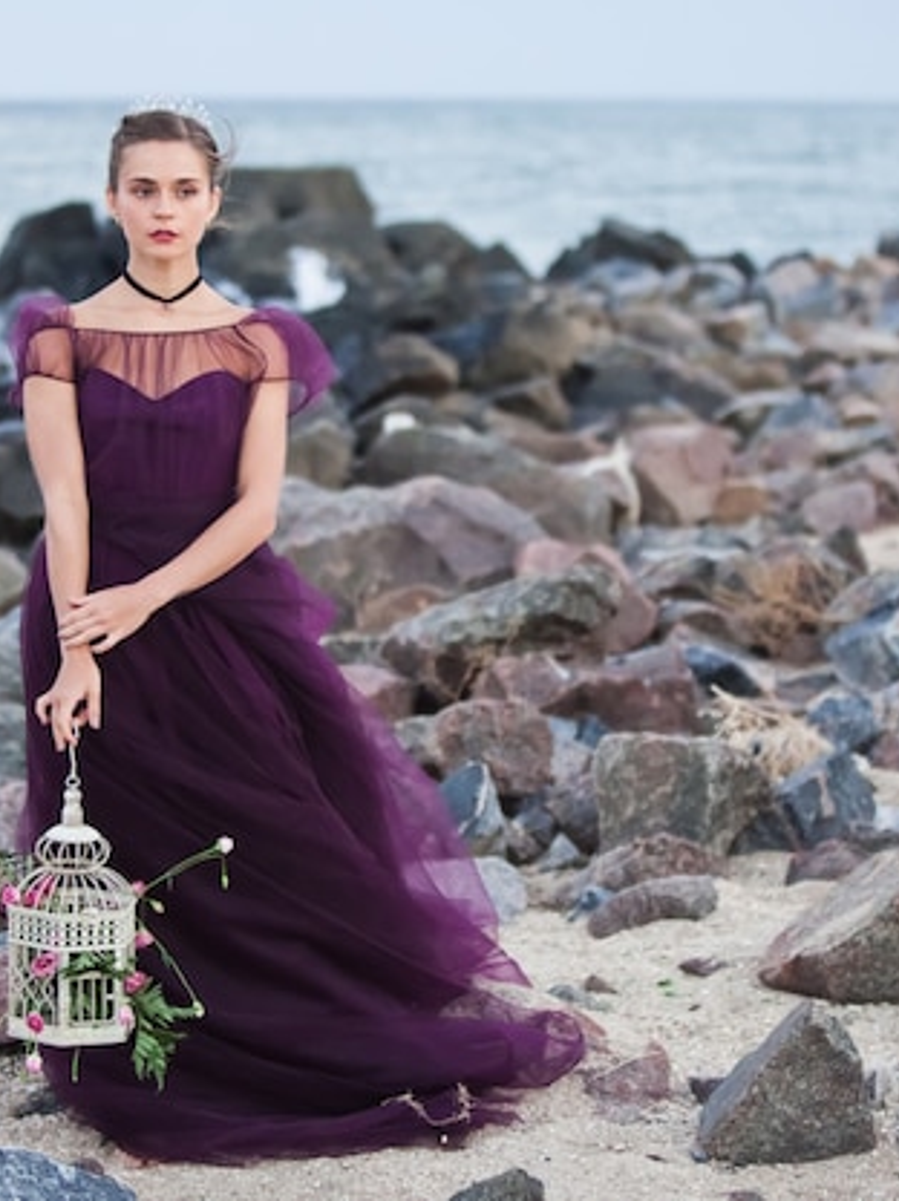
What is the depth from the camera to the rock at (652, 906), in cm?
626.6
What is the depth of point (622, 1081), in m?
4.922
